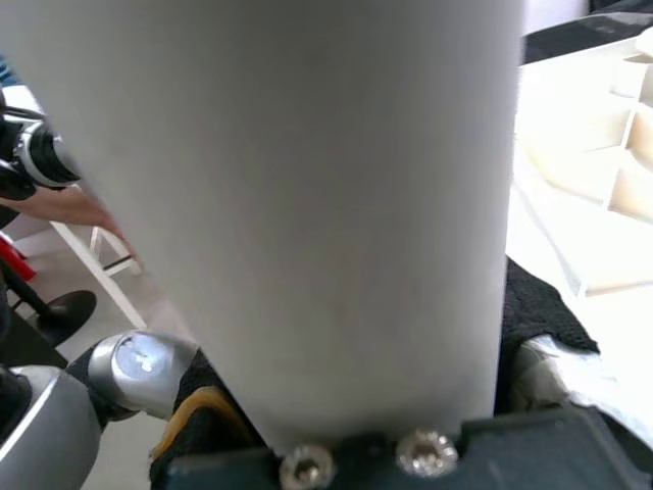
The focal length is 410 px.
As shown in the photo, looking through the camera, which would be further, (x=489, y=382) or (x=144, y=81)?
(x=489, y=382)

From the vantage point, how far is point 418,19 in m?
0.038

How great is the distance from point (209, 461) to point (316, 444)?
0.018m

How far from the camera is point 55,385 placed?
1.091 feet

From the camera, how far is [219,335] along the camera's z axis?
0.061 meters

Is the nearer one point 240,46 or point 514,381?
point 240,46

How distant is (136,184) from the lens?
0.154 ft

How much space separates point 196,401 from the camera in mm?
71

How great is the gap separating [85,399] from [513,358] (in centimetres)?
40.6

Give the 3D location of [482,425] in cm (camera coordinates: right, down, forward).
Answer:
(2.2, 2.7, 6.0)

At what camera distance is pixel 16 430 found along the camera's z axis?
29.1 centimetres

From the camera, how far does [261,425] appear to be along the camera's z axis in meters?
0.072

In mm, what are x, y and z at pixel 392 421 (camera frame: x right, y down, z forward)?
(10, 30, 68)

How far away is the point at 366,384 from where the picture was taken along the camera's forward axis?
0.063m

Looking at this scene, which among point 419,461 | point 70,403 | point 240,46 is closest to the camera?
point 240,46

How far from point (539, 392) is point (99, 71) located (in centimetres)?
7.5

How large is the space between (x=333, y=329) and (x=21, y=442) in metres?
0.340

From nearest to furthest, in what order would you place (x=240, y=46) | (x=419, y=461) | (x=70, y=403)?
(x=240, y=46) < (x=419, y=461) < (x=70, y=403)

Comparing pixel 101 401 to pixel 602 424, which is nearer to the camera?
pixel 602 424

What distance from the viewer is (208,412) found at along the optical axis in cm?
7.1

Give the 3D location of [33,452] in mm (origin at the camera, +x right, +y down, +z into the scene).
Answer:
(-209, 150, 293)

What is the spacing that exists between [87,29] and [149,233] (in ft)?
0.076
